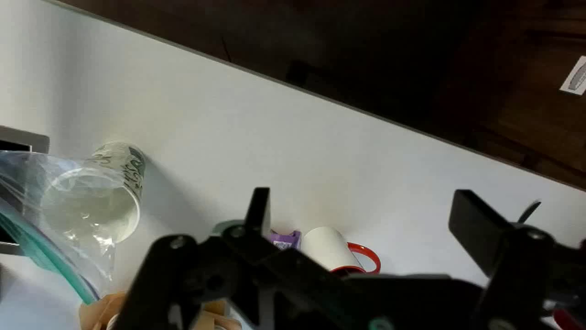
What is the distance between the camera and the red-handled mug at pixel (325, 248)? I'd say 518 millimeters.
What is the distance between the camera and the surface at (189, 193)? I'd say 484 millimeters.
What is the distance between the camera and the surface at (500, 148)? I'd say 1051 millimeters.
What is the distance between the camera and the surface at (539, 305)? I'd say 77 millimeters.
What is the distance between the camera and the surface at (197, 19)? I'd say 1125 millimeters.
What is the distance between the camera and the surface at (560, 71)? I'd say 909 millimeters.
